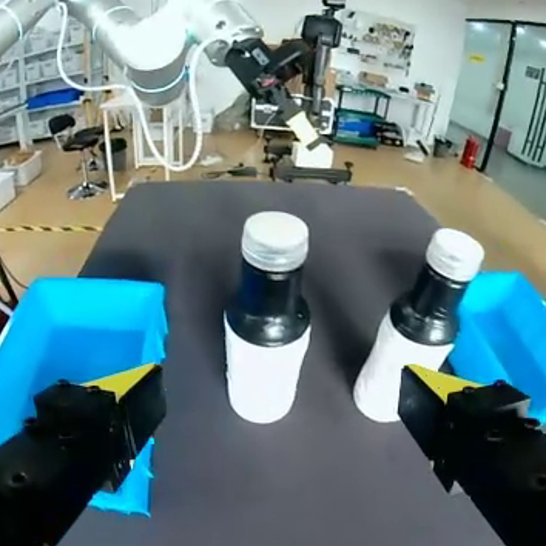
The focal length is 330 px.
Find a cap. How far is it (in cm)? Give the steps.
Pixel: (275, 235)
Opposite edges: (242, 242), (307, 242)
Apparent size = 307 - 242 = 65 px
True size: about 3.8 cm
Distance from the camera = focal length * true size / apparent size = 330 * 3.8 / 65 = 19.3 cm
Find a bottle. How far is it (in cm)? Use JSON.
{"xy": [418, 327], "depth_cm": 22.9}
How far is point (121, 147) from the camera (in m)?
2.43
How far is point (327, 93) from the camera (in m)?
3.40
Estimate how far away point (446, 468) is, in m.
0.07
